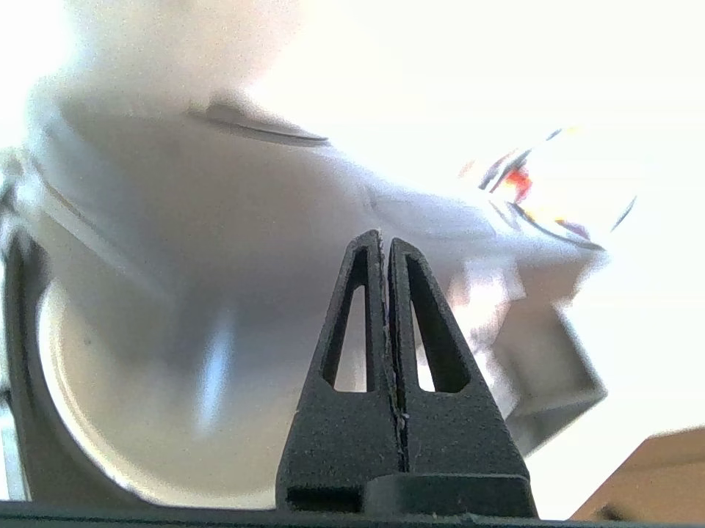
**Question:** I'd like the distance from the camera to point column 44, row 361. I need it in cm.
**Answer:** It's roughly 27.0 centimetres from the lens.

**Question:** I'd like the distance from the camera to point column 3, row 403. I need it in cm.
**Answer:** It's roughly 26.5 centimetres from the lens.

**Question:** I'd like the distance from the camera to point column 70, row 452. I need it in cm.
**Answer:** It's roughly 25.5 centimetres from the lens.

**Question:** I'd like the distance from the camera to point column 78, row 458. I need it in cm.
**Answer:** It's roughly 25.5 centimetres from the lens.

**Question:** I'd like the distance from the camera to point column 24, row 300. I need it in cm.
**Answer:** It's roughly 28.5 centimetres from the lens.

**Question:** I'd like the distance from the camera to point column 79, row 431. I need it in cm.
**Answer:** It's roughly 26.1 centimetres from the lens.

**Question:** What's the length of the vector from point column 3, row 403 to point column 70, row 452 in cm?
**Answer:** ~5.3 centimetres

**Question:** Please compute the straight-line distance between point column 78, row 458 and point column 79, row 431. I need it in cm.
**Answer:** Somewhere around 1.5 centimetres.

